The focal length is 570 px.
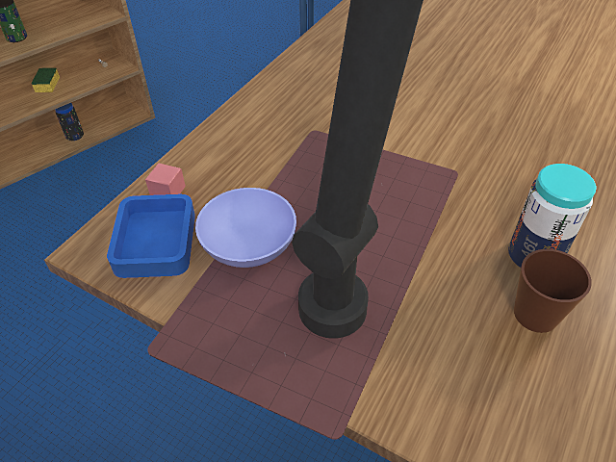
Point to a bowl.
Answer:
(245, 226)

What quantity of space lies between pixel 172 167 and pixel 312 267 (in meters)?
0.320

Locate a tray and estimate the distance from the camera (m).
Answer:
(152, 236), 0.763 m

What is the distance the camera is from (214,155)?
87.7 centimetres

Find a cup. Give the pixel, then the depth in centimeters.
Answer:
[551,282], 66.9 centimeters

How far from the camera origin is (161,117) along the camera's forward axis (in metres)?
2.265

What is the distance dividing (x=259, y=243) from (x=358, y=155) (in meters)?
0.315

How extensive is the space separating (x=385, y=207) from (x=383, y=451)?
0.335 metres

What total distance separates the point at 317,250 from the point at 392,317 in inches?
6.66

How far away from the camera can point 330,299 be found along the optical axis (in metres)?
0.626

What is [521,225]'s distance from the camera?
0.690 meters

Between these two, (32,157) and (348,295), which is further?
(32,157)

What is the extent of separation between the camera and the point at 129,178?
2029 millimetres

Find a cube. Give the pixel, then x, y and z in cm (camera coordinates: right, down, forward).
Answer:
(165, 180), at (-19.6, -6.9, 78.7)

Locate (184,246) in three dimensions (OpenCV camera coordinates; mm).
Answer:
(-155, 20, 718)

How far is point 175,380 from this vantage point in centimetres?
150.3

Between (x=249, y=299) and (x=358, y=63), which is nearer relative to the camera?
(x=358, y=63)

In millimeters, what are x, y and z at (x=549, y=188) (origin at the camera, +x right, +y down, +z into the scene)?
(265, -47, 632)

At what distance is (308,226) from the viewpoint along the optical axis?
554mm

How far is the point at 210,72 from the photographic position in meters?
2.477
